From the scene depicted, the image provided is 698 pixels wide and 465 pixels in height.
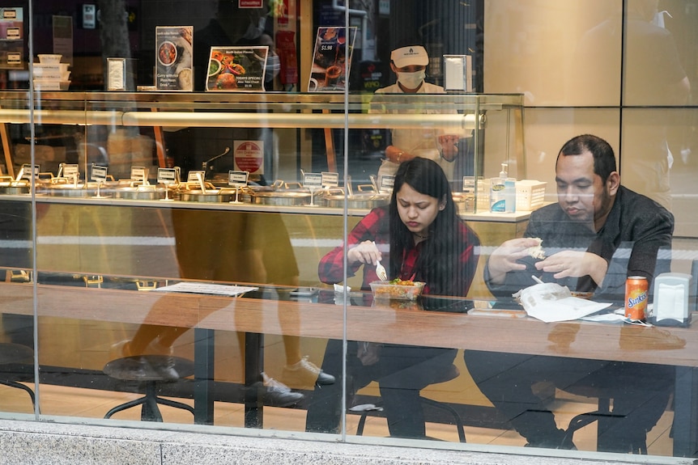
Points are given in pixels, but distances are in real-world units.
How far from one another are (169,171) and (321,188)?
1.83m

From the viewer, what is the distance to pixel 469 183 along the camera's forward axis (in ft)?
24.9

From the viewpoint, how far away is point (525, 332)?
591cm

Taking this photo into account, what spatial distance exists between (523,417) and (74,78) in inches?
134

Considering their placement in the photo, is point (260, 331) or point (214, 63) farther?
point (214, 63)

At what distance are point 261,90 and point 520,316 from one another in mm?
2834

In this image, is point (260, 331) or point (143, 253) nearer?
point (260, 331)

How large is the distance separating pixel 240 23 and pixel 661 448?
352 centimetres

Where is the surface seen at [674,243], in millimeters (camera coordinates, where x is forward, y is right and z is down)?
(6552, 1263, 44)

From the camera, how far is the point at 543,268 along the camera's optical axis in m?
6.75

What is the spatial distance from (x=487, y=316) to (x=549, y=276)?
742mm

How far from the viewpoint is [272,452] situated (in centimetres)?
613

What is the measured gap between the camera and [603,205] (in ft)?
22.5

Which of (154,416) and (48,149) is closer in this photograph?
(154,416)

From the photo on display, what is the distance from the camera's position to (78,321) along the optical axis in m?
7.01

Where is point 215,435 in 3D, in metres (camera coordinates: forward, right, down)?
(6.36, -0.50, 0.76)

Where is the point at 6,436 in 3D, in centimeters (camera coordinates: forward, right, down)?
(656, -133, 79)

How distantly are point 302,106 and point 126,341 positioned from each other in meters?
1.59

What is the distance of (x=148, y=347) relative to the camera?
22.5 feet

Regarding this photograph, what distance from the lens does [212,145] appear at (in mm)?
8703

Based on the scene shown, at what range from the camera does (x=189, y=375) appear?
22.6 ft
